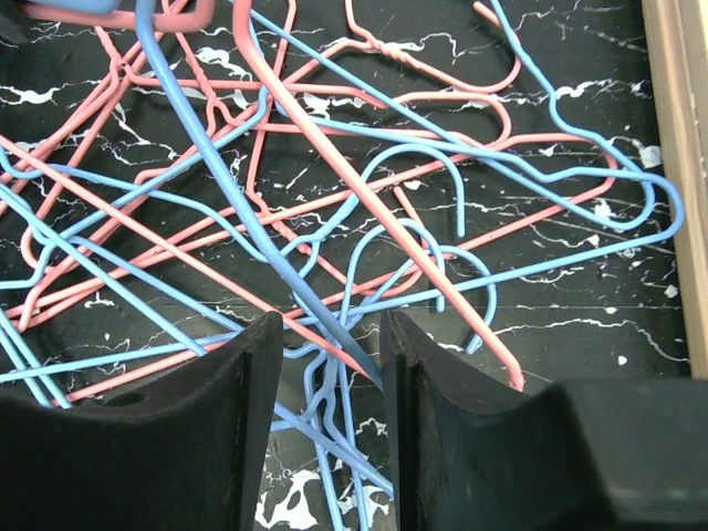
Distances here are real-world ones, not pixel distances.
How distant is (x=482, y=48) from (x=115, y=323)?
268 millimetres

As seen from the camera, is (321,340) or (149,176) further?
(149,176)

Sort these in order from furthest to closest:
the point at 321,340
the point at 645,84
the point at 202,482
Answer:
1. the point at 645,84
2. the point at 321,340
3. the point at 202,482

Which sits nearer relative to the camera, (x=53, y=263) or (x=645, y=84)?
(x=53, y=263)

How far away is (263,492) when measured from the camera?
0.215 metres

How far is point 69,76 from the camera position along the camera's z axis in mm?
263

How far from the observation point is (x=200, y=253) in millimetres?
240

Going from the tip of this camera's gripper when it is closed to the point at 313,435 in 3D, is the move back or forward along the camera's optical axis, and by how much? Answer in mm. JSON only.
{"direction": "forward", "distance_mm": 59}

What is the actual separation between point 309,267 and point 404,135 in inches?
3.43

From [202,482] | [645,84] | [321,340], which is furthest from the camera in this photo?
[645,84]

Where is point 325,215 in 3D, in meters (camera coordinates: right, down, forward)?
(-0.016, -0.031, 0.244)

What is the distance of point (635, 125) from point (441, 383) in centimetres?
25.4

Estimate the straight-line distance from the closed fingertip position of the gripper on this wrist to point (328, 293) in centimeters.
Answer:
8.6

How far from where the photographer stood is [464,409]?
0.200 ft

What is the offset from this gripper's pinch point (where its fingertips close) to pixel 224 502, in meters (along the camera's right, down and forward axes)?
(-0.017, 0.028, -0.067)

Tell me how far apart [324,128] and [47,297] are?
17.3 centimetres

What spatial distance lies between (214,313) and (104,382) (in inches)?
2.58

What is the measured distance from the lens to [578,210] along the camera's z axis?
0.760ft

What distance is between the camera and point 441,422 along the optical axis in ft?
0.232

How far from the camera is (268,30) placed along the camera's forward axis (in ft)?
0.884

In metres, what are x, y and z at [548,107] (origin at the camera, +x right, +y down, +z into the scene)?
(0.116, -0.097, 0.259)

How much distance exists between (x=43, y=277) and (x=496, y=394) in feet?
0.782

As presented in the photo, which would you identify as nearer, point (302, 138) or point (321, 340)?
point (321, 340)

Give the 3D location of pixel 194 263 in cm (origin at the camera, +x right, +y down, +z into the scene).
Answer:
(-8.4, -0.3, 22.8)

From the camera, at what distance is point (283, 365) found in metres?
0.227

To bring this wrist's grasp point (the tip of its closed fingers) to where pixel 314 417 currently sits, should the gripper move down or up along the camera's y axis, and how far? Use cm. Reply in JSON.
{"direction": "down", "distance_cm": 5.6}

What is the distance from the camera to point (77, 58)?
265 mm
